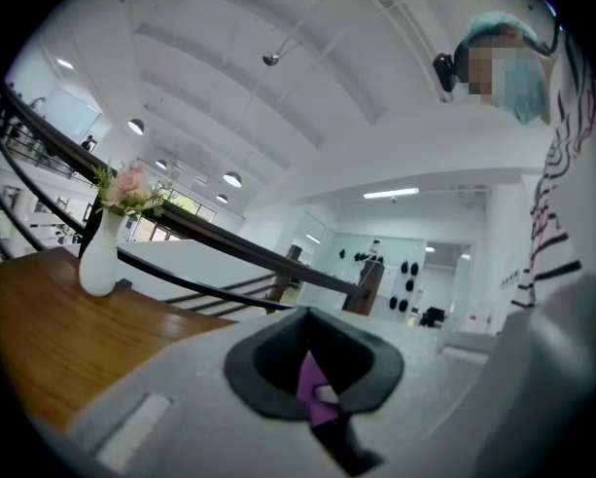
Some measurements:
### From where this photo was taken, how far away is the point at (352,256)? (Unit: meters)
3.97

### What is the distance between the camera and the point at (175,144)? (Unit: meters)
3.96

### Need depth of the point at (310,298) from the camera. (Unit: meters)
3.79

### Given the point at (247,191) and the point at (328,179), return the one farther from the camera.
point at (247,191)

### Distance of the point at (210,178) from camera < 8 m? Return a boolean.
true

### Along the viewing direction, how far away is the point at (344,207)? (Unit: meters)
4.74

